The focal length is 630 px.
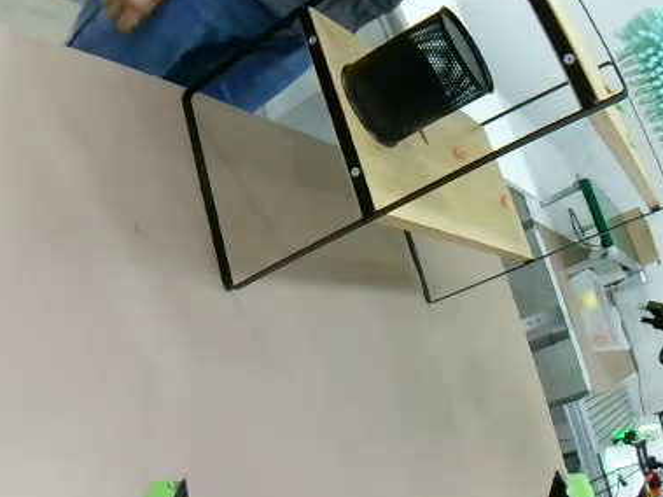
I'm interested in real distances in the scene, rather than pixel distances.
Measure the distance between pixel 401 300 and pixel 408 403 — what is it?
15.9 centimetres

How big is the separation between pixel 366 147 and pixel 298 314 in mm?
218

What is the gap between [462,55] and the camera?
0.51 meters

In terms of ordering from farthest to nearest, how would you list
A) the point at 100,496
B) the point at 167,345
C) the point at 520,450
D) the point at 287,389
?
1. the point at 520,450
2. the point at 287,389
3. the point at 167,345
4. the point at 100,496

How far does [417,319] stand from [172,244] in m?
0.44

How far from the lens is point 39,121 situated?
1.587 feet

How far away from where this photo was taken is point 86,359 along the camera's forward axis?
42.4 centimetres

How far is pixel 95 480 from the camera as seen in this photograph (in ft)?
1.26

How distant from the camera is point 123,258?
19.58 inches

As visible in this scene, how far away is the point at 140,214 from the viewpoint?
1.752 feet

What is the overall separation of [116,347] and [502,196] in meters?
0.54

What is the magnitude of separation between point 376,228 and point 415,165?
326mm

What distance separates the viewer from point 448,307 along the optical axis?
3.306 ft

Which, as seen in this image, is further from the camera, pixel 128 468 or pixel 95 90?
pixel 95 90

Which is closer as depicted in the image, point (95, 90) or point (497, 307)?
point (95, 90)

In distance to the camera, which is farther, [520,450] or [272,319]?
[520,450]

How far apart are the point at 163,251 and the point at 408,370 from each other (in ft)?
1.29

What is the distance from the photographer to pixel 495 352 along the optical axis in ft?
3.62

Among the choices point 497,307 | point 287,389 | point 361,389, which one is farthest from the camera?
point 497,307

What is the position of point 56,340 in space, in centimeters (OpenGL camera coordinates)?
(-19.3, -6.0, -41.1)

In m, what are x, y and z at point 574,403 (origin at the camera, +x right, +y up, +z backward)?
(0.927, -0.572, -2.224)

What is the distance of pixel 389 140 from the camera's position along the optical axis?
552mm

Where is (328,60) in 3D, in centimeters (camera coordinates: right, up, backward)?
(-0.3, 16.2, -52.7)
